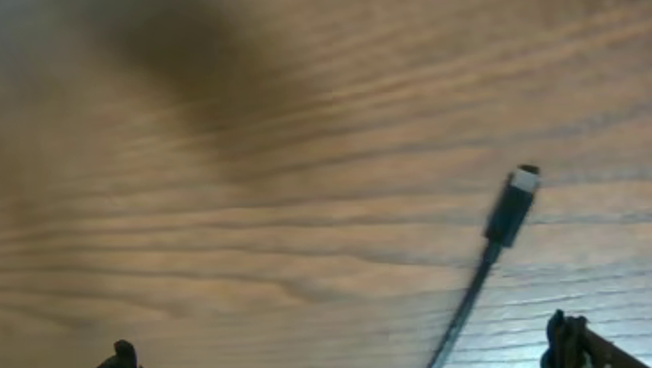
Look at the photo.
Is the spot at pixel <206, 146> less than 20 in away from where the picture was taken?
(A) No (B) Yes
B
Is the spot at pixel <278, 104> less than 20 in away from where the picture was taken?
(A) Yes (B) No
A
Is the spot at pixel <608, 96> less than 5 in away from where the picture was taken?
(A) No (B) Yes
A
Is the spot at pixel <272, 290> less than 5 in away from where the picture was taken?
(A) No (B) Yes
A
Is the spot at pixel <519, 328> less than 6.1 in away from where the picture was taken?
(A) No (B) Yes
A
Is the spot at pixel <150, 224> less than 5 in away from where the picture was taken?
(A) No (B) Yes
A
